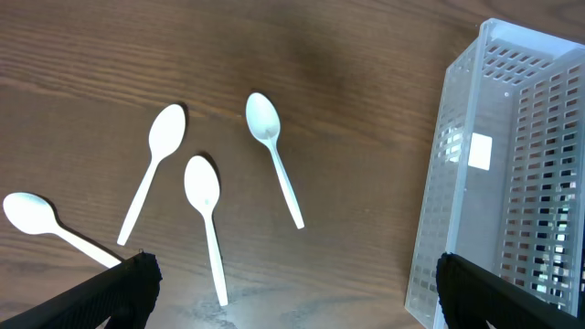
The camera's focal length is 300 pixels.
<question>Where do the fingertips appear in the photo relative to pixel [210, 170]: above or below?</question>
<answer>below</answer>
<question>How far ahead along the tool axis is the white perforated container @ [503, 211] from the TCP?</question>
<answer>240 millimetres</answer>
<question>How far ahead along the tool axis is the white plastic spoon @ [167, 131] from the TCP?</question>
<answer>257 millimetres</answer>
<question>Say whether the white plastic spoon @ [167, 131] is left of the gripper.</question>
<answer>yes</answer>
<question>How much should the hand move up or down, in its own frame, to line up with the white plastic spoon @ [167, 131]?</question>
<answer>down: 44 millimetres</answer>
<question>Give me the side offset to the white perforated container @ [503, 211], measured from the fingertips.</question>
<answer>right: 264 millimetres</answer>
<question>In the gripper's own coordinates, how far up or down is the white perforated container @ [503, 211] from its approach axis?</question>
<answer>down: 144 millimetres</answer>
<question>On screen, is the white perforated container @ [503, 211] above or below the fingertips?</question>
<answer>above</answer>
